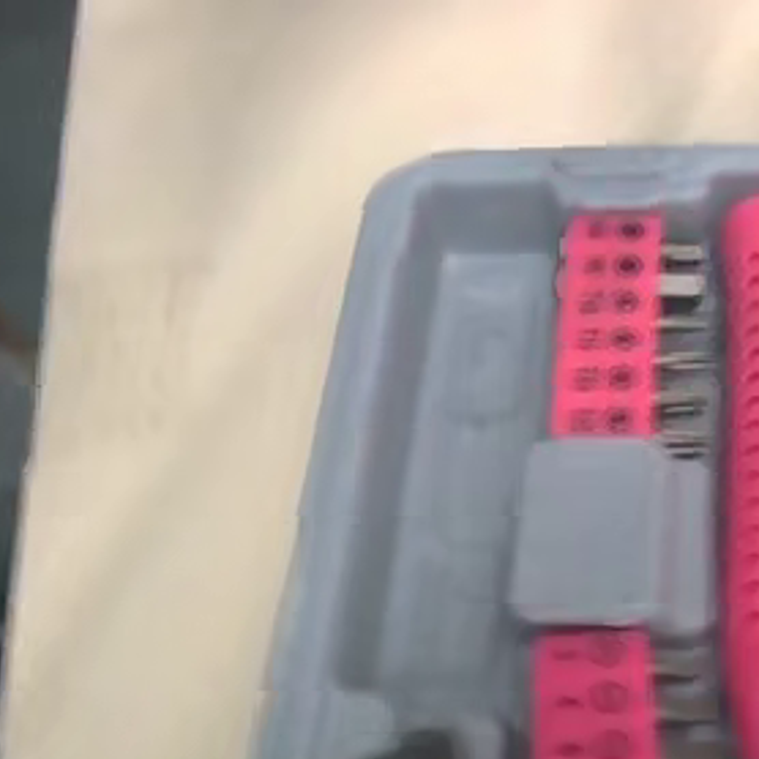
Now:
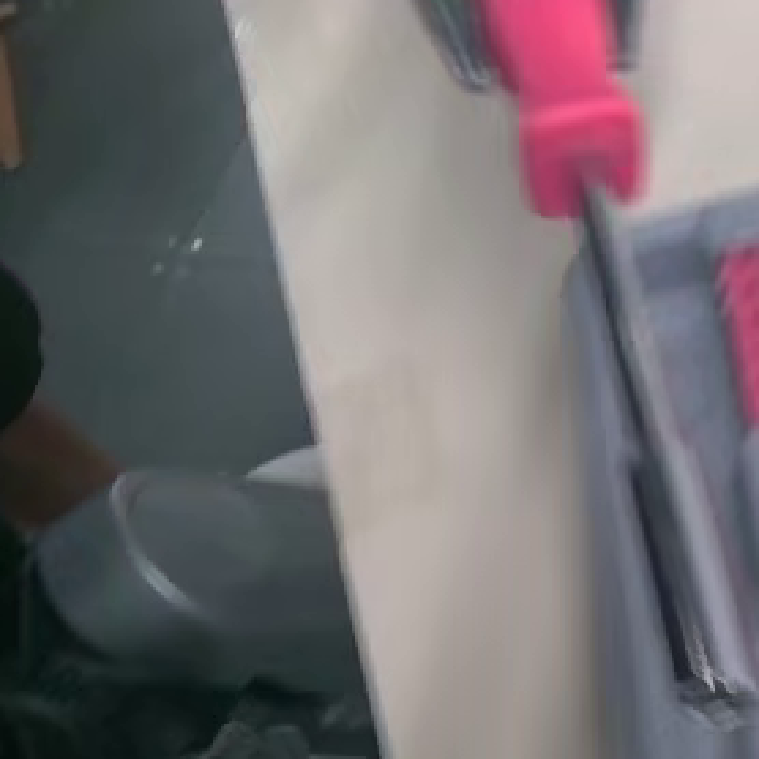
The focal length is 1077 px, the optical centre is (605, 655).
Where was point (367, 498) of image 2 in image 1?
[78, 417]
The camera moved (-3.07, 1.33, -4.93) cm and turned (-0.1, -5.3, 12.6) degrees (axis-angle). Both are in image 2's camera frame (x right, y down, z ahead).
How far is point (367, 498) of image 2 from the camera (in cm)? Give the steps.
Same point in image 1: (78, 417)
Lens distortion: small
Corrected for the turn = (78, 417) rotated by (0.1, 5.3, -12.6) degrees = (159, 530)
Shift in x = 159 - 367 = -208 px
Pixels from centre = 159 - 605 = -446 px
Depth = (focal length · move right - pixels from centre · move ahead) / shift = (1077 · (-3.07) - (-446) · (-4.93)) / (-208) = (-3306.39 - 2198.78) / (-208) = -5505.17 / (-208) = 26.5 cm
